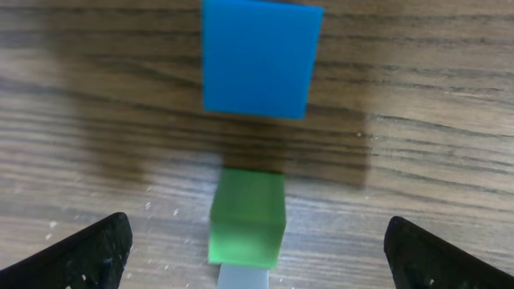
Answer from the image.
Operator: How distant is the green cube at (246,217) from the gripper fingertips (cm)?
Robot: 1.5 centimeters
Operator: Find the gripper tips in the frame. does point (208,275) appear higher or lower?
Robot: lower
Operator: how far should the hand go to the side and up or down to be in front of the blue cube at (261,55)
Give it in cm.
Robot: 0.1 centimeters to the right, then 6.4 centimeters up
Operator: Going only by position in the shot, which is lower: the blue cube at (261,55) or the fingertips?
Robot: the fingertips
